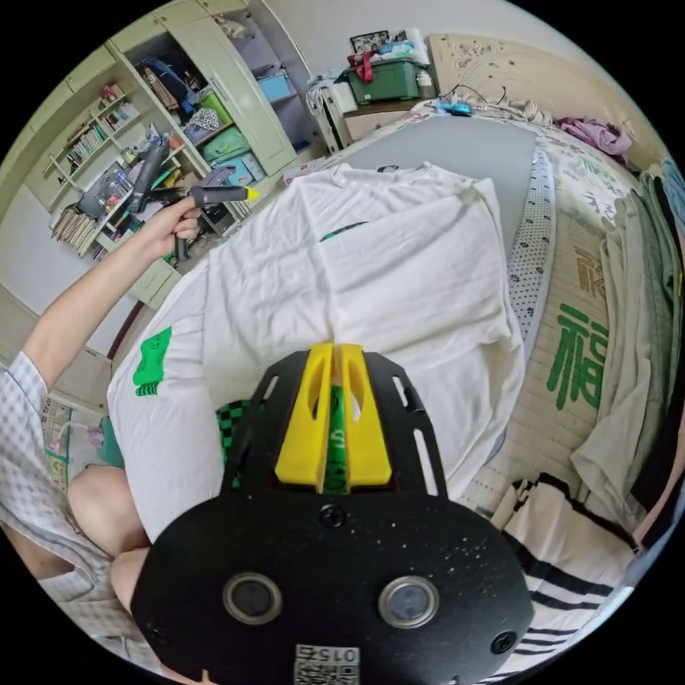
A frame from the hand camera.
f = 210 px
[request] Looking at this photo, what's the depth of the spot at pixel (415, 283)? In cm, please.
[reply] 24.5 centimetres
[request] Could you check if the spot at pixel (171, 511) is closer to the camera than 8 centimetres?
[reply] no
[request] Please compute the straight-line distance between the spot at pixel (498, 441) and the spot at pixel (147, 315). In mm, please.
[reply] 3037 millimetres
